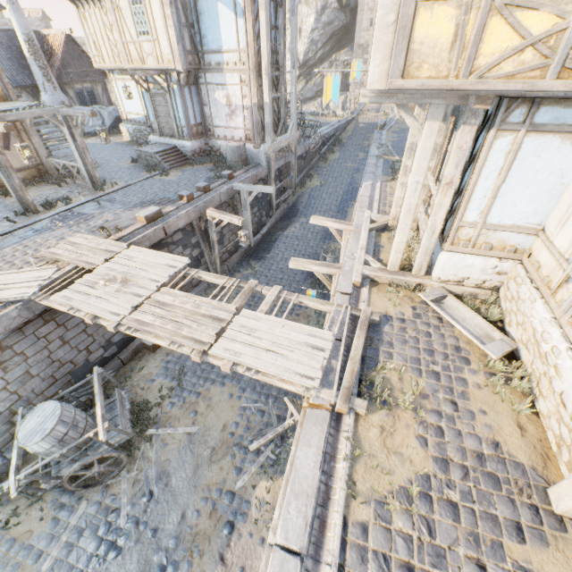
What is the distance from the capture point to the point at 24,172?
12805mm

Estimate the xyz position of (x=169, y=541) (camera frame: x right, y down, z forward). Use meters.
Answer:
(-2.40, 5.25, 5.88)

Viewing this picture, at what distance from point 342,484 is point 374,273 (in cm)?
460

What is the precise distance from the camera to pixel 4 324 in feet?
21.0

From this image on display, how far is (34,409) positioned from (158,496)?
333 cm

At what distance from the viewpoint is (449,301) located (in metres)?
6.38

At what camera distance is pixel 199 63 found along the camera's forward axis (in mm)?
13305

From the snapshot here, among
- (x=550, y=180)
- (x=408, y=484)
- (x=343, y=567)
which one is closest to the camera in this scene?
(x=343, y=567)

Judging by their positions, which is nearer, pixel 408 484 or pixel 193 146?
pixel 408 484

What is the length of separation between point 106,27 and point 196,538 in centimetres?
2215

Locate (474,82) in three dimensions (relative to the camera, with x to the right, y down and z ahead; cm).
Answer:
(272, -294, 414)

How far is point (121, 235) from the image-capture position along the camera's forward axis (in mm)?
8875

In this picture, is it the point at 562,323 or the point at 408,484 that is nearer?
the point at 408,484

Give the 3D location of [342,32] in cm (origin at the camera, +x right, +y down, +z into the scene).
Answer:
(757, -3378, 3812)

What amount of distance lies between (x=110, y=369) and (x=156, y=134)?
13268 millimetres

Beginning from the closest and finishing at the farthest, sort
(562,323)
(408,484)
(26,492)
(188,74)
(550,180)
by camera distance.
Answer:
(408,484) < (562,323) < (550,180) < (26,492) < (188,74)

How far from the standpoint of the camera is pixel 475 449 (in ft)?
13.5

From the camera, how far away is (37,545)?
585 centimetres

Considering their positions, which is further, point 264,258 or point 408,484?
point 264,258

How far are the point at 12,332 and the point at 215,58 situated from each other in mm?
13333

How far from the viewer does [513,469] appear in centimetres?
391

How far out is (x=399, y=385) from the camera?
15.4 feet

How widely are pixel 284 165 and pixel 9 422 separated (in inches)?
619
